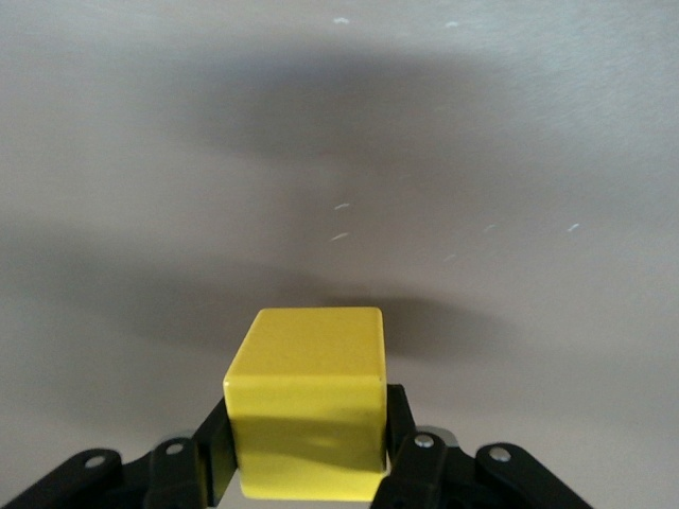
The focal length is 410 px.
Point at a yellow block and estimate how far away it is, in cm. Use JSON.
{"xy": [305, 382], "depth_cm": 12.5}
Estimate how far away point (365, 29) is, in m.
0.15
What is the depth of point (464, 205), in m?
0.17
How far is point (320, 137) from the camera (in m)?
0.17
